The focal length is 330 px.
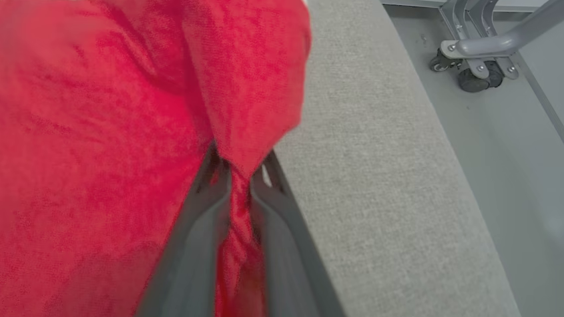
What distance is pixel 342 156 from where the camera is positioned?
0.185 metres

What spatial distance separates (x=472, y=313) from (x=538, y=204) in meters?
0.600

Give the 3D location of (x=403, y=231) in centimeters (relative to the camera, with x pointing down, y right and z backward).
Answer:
(3.8, 6.3, -18.2)

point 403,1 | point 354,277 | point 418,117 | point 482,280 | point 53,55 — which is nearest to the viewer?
point 53,55

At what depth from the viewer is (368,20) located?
24.1cm

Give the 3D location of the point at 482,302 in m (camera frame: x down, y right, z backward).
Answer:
(0.074, 0.103, -0.184)

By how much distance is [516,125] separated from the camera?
2.323 feet

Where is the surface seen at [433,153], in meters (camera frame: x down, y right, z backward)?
(-0.004, 0.093, -0.214)

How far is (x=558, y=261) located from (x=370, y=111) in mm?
627

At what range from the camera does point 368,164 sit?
0.190m

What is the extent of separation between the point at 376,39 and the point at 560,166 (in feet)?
2.234

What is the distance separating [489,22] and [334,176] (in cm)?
77.3

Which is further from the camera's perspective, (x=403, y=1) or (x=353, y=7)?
(x=403, y=1)

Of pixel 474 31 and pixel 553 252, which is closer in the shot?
pixel 553 252

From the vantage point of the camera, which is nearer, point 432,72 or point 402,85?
point 402,85

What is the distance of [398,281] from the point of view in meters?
0.170

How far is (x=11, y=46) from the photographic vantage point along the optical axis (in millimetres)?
125

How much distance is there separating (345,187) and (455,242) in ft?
0.227

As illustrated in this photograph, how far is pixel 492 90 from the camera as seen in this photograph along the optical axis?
72.5cm

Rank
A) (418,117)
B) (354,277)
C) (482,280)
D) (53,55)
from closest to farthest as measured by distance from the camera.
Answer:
(53,55) → (354,277) → (482,280) → (418,117)

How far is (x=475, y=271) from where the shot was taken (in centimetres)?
19.0

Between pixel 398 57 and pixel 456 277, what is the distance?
0.145 meters

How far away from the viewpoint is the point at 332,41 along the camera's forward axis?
0.215 meters
